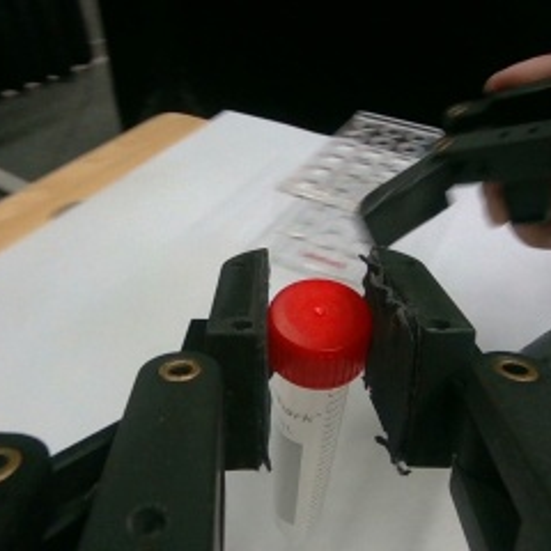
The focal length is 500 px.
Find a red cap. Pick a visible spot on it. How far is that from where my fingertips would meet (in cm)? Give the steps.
Where the fingertips would meet: at (316, 305), depth ≈ 11.2 cm
Red cap: at (320, 317), depth ≈ 9.8 cm
Ahead = object depth − fingertip depth = 9.8 − 11.2 = -1.4 cm
Right of the fingertips ≈ -0.1 cm
Down from the fingertips ≈ 0.2 cm
Straight-line distance = √(ahead² + right² + down²) = √((-1.4)² + (-0.1)² + 0.2²) = 1.4 cm
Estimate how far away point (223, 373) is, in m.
0.079
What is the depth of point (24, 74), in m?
2.185
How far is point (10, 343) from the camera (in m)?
0.338
